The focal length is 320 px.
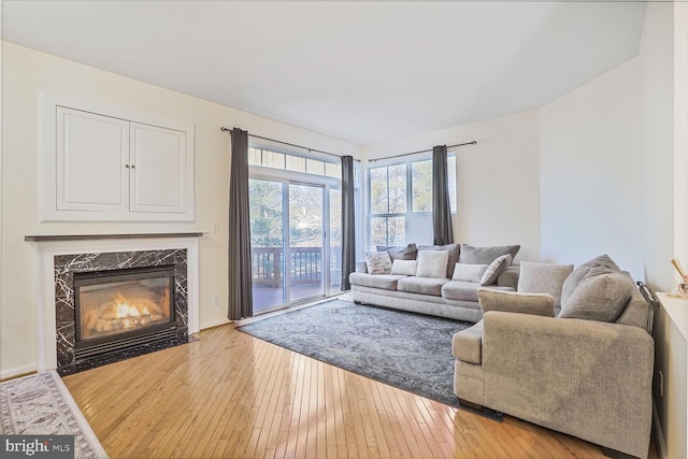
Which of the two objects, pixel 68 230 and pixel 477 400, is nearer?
pixel 477 400

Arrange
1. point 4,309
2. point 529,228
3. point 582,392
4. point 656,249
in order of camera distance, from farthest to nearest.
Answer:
point 529,228 → point 4,309 → point 656,249 → point 582,392

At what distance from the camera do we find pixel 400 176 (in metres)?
5.84

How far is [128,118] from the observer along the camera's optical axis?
10.7 ft

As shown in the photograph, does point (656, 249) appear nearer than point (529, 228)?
Yes

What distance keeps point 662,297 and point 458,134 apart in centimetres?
400

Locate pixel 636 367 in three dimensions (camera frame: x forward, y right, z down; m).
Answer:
(1.61, 1.49, 0.70)

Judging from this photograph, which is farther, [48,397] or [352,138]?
[352,138]

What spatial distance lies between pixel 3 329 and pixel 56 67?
2331 millimetres

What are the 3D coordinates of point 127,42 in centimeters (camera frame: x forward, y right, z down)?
(267, -183, -158)

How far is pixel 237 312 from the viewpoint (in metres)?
3.99

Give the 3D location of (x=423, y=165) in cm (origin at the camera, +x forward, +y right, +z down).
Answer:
(555, 139, -113)

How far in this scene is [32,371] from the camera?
273 centimetres

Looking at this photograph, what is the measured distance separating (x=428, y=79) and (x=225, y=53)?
2.03 metres

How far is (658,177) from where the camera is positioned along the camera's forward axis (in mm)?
1984

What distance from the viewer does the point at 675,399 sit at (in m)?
1.50

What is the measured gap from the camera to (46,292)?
279 centimetres

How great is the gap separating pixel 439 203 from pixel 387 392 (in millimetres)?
3406

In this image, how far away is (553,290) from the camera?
307cm

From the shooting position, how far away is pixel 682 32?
1.53 meters

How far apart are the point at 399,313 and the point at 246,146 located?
3.09 meters

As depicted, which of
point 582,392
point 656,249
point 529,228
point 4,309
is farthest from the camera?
point 529,228

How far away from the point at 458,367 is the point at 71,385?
2963mm
